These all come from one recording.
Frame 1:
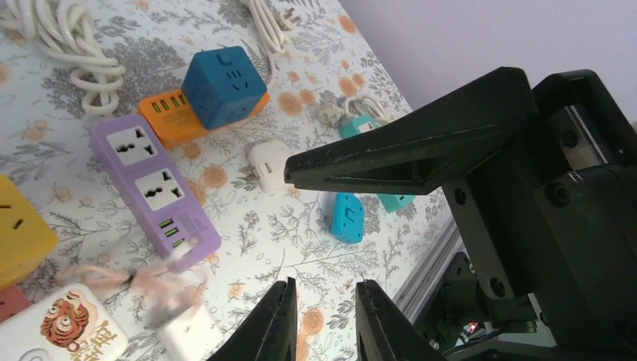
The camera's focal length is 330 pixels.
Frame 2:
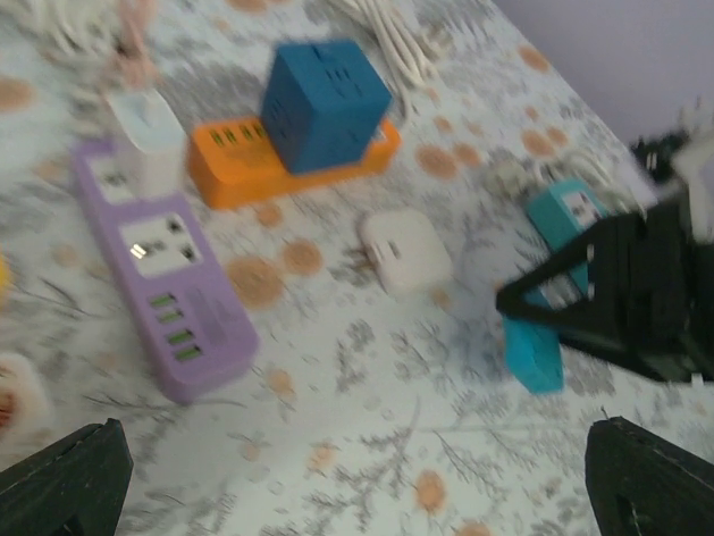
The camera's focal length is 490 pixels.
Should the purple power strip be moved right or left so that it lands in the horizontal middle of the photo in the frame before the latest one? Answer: Right
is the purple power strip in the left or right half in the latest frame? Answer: Left
